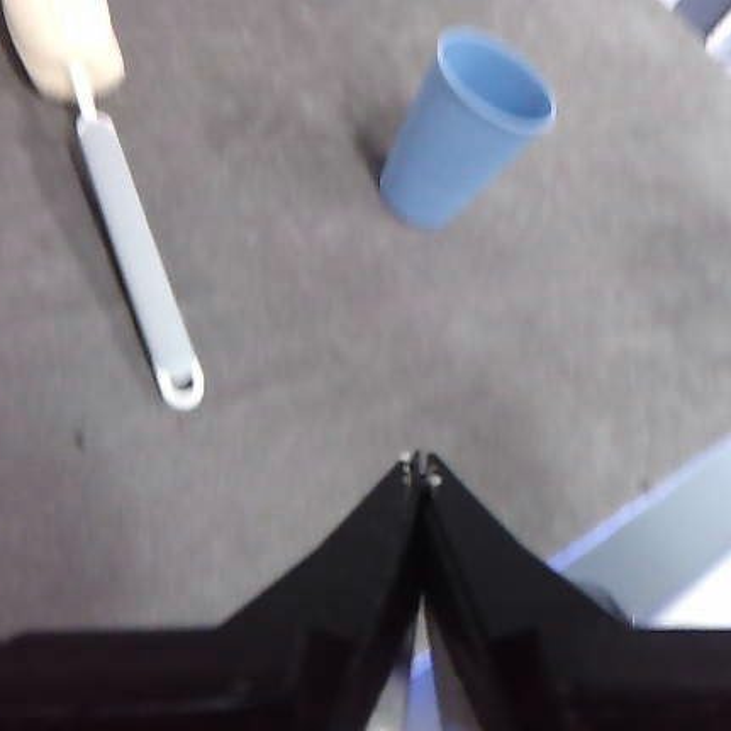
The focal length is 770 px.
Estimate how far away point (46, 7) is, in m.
0.407
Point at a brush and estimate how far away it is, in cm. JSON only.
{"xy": [100, 153], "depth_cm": 39.4}
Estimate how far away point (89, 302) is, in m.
0.370
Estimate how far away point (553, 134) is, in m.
0.683
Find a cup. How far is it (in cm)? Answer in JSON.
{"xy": [465, 129], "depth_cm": 44.5}
